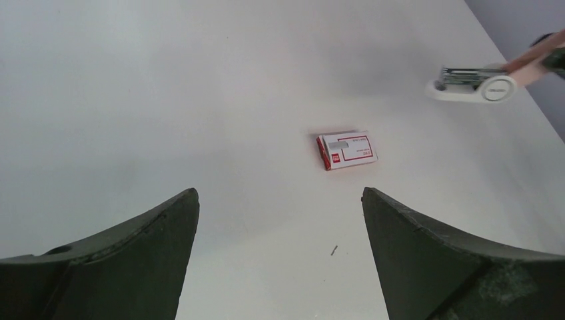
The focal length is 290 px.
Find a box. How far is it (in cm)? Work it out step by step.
Pixel: (346, 148)
Edges: (344, 133), (350, 165)
Size in the image = √((350 − 344)² + (165 − 133)²) = 33 px
Real size ≈ 3.8 cm
Depth = focal length × real size ÷ size in the image = 290 × 3.8 ÷ 33 = 33.4 cm
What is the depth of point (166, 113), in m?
0.27
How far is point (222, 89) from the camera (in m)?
0.30
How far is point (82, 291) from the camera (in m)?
0.06
